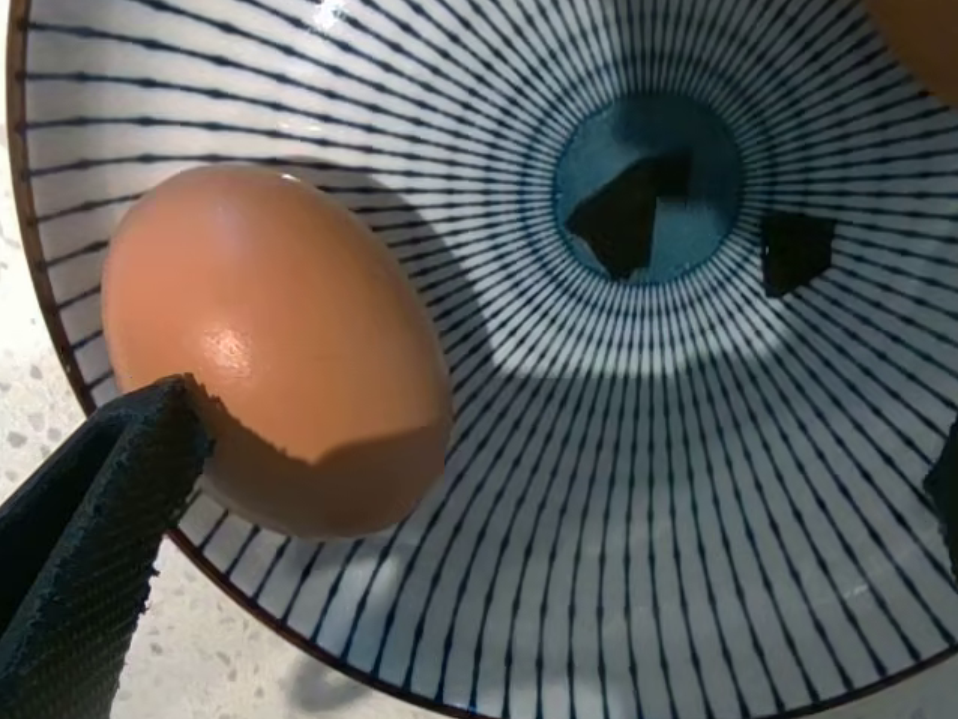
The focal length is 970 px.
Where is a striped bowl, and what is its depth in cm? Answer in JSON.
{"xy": [665, 566], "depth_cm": 18.1}
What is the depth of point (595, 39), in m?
0.15
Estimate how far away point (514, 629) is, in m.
0.18
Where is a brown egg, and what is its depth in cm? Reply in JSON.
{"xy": [259, 296], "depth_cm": 12.5}
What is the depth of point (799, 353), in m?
0.17
